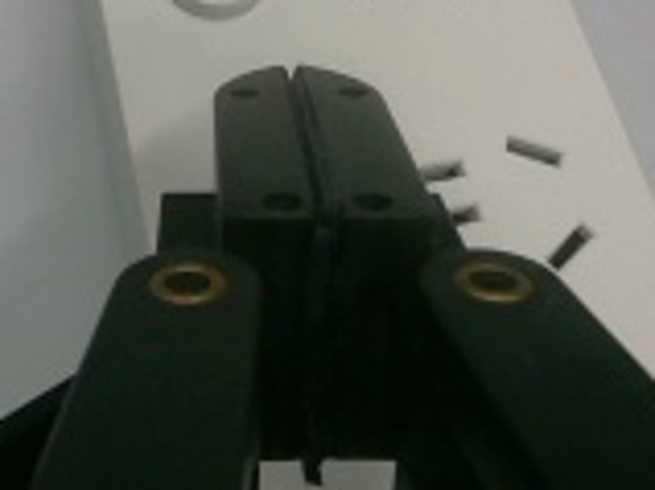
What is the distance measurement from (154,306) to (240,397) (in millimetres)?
13

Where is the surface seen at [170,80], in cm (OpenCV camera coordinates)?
(-2.2, -2.3, 12.2)

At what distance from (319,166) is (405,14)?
51 mm

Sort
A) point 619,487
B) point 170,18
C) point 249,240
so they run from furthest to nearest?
point 170,18, point 249,240, point 619,487

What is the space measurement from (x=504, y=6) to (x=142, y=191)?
0.208ft

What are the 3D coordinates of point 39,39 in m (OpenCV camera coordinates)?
(-0.050, -0.036, 0.149)

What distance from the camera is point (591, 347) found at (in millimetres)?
71

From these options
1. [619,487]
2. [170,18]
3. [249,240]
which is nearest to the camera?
[619,487]

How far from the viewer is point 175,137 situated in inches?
4.40

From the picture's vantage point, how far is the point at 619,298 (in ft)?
0.404

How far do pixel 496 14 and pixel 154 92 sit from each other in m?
0.052

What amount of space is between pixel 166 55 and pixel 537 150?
5.4cm

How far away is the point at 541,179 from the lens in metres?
0.127

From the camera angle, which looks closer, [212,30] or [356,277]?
[356,277]

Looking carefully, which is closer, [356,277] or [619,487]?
[619,487]

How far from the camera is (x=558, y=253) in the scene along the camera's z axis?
12.4 cm

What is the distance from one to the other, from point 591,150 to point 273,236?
0.213ft

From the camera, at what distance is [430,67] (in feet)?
0.424

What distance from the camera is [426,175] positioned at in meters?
0.124

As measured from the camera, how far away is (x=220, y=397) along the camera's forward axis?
6.2cm

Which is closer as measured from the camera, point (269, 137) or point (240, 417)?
point (240, 417)

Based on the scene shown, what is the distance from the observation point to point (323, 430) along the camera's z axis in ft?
0.286

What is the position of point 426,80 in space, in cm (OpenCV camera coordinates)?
(1.4, -2.4, 12.9)
